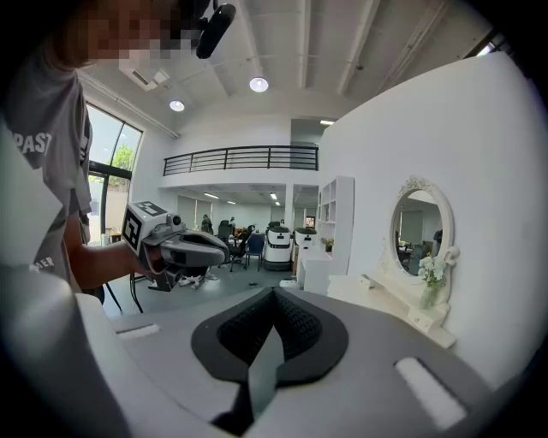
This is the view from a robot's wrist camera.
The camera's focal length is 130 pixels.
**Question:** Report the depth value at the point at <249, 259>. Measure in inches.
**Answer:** Roughly 148.0 in.

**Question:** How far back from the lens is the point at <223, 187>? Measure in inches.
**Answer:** Roughly 184.7 in.

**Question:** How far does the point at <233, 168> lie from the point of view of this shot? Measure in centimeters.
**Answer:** Roughly 409.6 cm.

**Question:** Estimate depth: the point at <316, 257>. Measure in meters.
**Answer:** Roughly 1.774 m.

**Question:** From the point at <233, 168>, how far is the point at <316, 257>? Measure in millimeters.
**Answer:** Roughly 3853 mm.

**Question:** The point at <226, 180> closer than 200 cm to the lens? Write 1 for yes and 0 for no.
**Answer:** 0

